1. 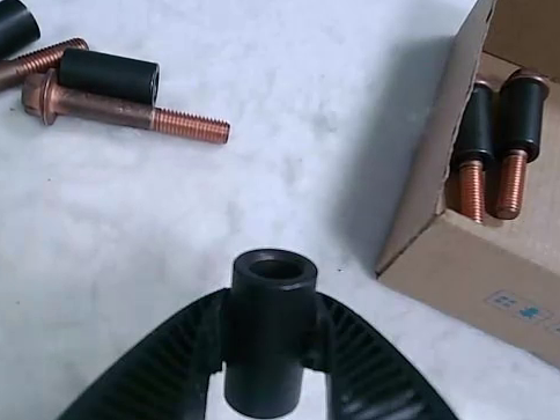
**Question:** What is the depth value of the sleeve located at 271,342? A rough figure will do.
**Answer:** 12 centimeters

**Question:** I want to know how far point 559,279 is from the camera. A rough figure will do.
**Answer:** 14 centimeters

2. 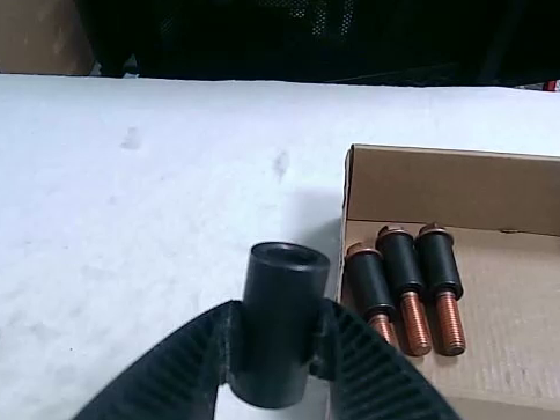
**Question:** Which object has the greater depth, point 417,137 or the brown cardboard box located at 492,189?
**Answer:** point 417,137

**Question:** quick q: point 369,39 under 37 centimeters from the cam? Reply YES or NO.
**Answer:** NO

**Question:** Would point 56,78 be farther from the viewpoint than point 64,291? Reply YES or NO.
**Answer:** YES

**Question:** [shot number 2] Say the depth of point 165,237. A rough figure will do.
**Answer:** 30 centimeters

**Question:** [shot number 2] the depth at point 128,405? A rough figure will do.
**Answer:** 9 centimeters

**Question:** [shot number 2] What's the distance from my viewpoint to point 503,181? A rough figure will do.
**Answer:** 27 centimeters

